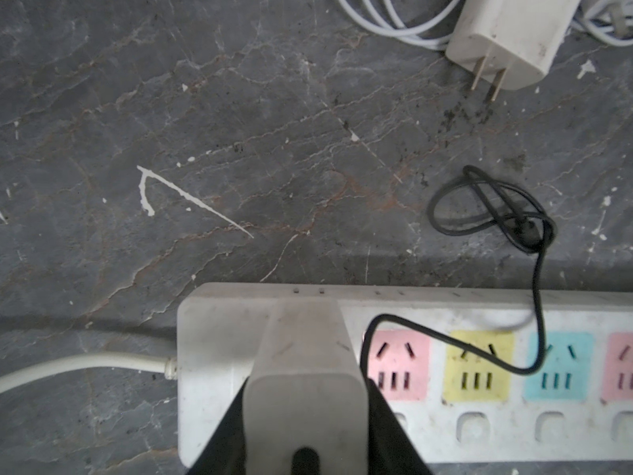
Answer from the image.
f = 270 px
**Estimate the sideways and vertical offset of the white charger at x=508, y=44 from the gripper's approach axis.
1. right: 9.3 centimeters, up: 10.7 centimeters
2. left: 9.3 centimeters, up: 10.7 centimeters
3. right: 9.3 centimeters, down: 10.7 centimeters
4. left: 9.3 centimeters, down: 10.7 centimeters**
1

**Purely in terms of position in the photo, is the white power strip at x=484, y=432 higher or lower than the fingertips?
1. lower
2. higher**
1

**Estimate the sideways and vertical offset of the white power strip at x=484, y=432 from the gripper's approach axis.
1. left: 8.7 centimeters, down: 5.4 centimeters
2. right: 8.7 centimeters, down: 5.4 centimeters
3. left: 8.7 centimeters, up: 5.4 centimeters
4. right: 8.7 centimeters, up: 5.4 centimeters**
2

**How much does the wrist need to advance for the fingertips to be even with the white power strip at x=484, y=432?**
1.5 centimeters

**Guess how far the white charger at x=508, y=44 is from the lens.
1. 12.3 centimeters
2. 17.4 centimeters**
1

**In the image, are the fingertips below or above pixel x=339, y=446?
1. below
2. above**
2

